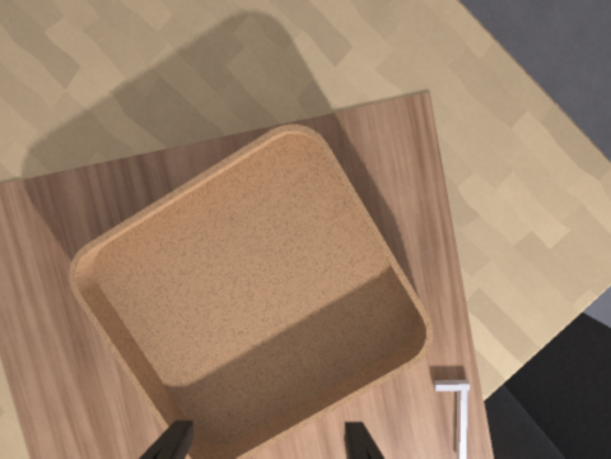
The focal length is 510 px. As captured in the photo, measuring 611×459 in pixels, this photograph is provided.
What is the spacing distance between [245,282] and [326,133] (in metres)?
0.12

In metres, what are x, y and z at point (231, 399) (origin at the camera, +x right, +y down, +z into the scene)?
(-0.054, 0.123, 0.370)

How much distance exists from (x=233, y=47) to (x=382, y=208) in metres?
0.15

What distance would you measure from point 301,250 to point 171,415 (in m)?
0.15

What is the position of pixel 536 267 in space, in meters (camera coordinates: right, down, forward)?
(0.161, 0.026, 0.356)

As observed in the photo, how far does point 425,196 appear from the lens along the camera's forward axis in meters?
0.35

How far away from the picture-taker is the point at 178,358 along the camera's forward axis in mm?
367

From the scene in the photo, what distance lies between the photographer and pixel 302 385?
367mm

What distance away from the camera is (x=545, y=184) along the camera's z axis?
13.73 inches

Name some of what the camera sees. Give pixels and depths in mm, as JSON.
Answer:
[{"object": "tray", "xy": [252, 297], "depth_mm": 360}, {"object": "hex key", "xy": [461, 411], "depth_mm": 363}]

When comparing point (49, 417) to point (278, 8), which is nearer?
point (278, 8)

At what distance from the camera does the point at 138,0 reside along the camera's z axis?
34.1cm

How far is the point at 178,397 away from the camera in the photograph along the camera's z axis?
1.217ft

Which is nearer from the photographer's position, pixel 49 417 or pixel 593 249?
pixel 593 249

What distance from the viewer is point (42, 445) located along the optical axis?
382mm

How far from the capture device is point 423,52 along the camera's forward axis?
340 mm

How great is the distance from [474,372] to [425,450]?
6.8cm
